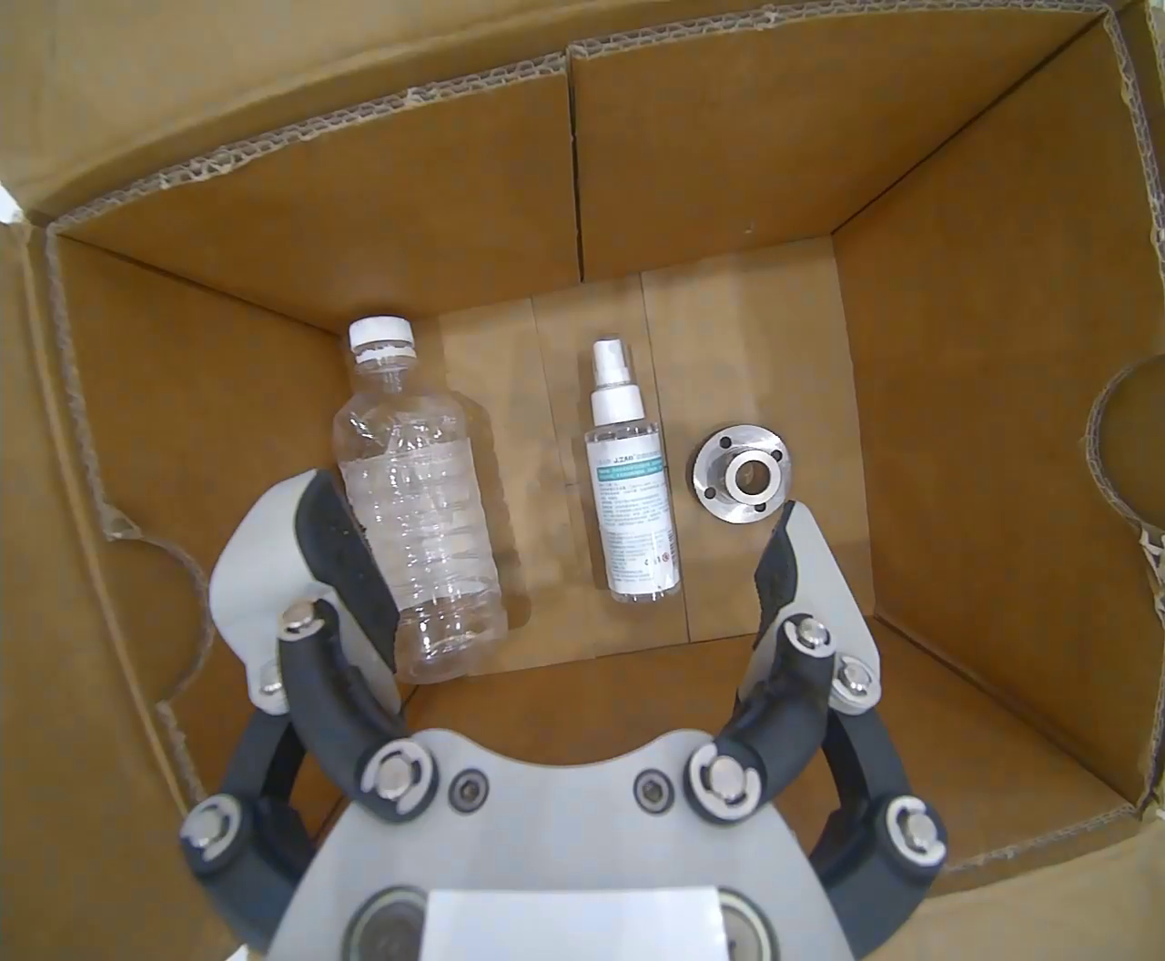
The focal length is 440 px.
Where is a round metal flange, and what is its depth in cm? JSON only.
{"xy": [740, 474], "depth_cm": 24.6}
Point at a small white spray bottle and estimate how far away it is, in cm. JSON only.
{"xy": [628, 492], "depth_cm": 22.2}
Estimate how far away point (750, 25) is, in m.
0.09
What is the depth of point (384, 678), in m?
0.09
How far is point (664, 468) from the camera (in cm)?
23.1
